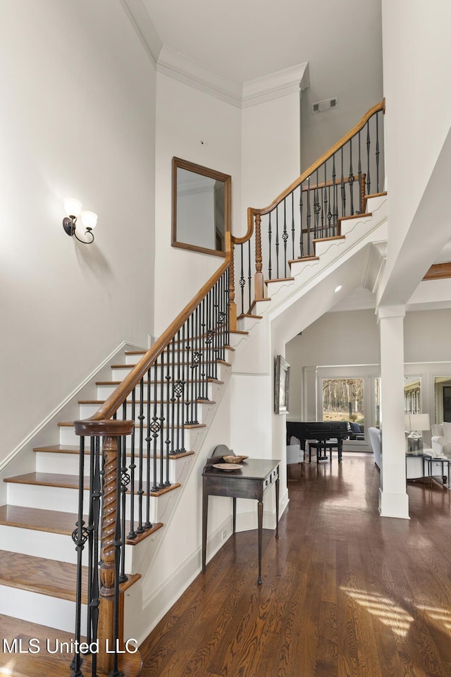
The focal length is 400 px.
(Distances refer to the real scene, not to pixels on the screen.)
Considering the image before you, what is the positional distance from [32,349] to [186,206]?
3.32 m

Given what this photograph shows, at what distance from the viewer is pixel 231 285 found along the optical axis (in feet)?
14.3

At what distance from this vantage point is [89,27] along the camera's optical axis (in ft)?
13.3

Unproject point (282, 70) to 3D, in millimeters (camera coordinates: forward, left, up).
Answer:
(5895, -847, 3952)

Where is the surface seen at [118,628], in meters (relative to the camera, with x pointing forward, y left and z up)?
(1.83, 0.49, -1.32)

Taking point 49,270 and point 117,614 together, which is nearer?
point 117,614

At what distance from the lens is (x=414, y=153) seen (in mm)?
2002

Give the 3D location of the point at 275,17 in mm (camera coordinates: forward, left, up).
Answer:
(5102, -634, 4095)

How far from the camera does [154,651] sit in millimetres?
2148

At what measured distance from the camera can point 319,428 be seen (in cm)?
793

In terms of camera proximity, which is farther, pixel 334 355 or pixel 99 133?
pixel 334 355

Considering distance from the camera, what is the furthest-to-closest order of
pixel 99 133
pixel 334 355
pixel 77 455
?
pixel 334 355, pixel 99 133, pixel 77 455

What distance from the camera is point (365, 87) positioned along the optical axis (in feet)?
20.9

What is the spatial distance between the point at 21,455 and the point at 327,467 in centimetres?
629

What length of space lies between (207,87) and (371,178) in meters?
3.64

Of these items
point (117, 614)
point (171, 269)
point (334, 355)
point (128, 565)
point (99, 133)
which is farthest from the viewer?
point (334, 355)

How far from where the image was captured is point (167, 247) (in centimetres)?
532

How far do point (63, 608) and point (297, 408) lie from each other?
836 centimetres

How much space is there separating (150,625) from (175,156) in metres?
5.23

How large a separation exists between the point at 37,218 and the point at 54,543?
241 centimetres

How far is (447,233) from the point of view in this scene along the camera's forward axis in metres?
2.49

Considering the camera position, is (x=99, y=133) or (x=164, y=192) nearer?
(x=99, y=133)

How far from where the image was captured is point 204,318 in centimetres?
373
